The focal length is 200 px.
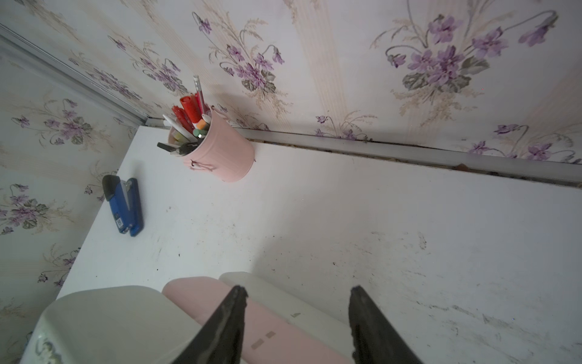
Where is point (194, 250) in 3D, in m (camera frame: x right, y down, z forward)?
(-0.189, 0.125, 0.391)

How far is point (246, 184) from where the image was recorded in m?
0.392

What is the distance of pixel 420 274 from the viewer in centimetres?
24.8

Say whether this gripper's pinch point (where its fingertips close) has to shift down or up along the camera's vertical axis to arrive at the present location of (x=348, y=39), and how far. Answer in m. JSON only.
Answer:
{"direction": "up", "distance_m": 0.186}

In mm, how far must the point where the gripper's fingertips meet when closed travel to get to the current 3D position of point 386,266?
213

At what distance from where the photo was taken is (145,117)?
0.629 metres

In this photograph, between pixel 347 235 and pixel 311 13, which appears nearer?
pixel 311 13

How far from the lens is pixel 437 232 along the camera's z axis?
0.834 ft

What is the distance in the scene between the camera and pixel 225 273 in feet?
1.072

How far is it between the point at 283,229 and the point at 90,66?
541 mm

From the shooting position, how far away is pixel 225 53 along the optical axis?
0.280 m

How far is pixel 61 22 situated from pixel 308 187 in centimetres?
48.4

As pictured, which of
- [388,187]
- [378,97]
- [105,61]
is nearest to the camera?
[378,97]

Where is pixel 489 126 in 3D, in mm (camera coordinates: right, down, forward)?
(236, -61, 245)

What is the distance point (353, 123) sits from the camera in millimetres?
322

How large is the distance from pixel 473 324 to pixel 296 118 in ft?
1.116

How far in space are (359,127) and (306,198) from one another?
13.6cm

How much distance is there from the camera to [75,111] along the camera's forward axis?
0.531 m

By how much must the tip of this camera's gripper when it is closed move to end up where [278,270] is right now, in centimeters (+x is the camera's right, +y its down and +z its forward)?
(-2.3, 7.9, 22.1)

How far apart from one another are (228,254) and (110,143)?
1.774 ft

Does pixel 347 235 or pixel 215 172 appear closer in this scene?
pixel 347 235

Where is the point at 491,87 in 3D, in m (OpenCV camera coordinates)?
(0.200, -0.087, 0.205)

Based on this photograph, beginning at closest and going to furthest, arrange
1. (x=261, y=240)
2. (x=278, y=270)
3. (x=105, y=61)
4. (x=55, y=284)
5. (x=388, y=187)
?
(x=388, y=187), (x=278, y=270), (x=261, y=240), (x=105, y=61), (x=55, y=284)

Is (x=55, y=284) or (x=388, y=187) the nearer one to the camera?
(x=388, y=187)

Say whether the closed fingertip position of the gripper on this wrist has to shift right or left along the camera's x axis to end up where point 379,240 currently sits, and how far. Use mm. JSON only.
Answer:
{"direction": "right", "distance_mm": 116}

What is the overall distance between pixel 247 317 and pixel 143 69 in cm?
45.1

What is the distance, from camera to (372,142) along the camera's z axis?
0.332m
